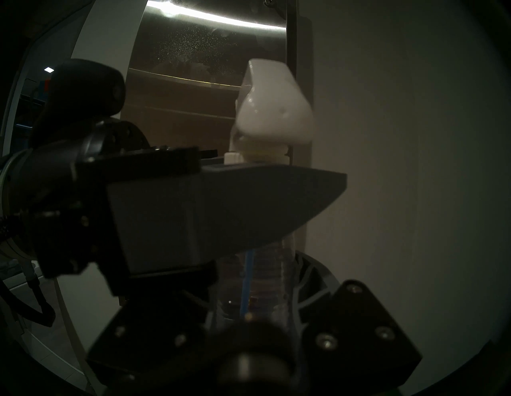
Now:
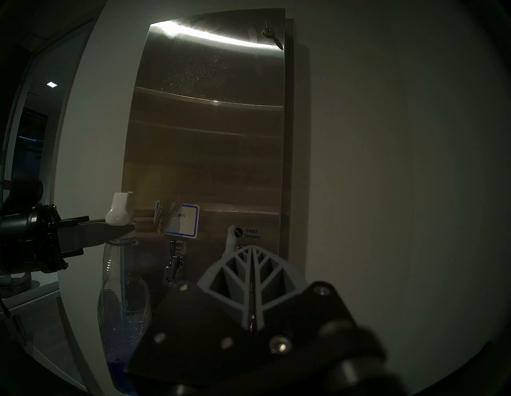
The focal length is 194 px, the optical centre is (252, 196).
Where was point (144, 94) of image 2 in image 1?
[138, 76]
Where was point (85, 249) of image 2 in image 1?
hidden
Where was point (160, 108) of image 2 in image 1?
[155, 89]
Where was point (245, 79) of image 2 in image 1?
[244, 58]
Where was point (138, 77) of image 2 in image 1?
[133, 59]
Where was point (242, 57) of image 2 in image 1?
[240, 36]
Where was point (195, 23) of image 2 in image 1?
[193, 4]
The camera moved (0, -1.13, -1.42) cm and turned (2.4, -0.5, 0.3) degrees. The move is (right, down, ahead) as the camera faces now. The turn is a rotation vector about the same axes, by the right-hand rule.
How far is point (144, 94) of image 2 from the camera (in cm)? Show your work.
Same point in image 1: (138, 76)
Lens distortion: too large to triangulate
Estimated depth ≈ 35.4 cm
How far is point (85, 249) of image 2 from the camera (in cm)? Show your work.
Same point in image 1: hidden, so can't triangulate
Estimated depth ≈ 42.2 cm
